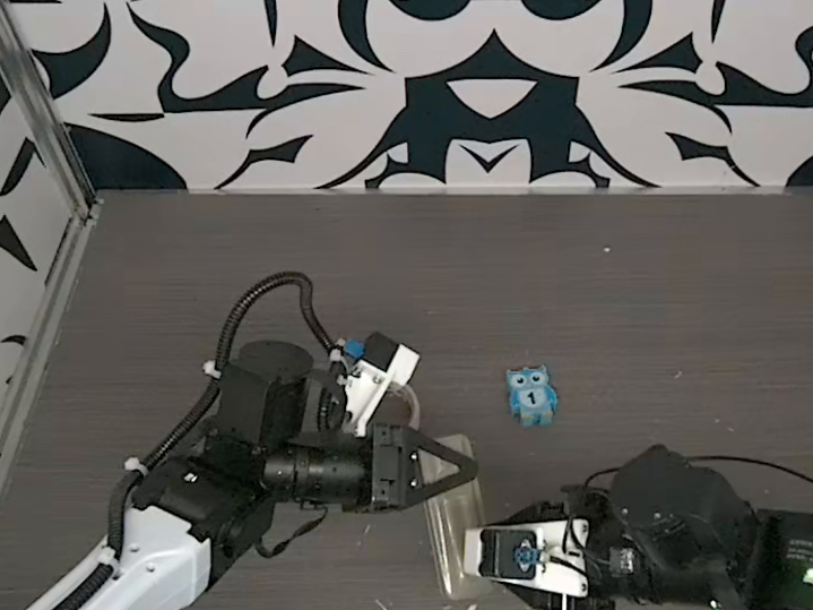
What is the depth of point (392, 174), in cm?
124.6
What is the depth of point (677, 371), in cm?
104.3
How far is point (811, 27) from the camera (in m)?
1.07
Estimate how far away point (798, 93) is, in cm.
114.8
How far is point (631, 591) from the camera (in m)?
0.59
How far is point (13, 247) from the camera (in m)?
1.11
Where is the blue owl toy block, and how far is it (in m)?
(532, 392), 1.004 m
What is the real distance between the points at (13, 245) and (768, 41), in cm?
100.7
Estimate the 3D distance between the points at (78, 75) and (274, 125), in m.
0.26
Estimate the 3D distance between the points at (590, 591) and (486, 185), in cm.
75.2
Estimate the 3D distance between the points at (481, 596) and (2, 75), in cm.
85.3
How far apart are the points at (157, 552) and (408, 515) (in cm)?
21.2
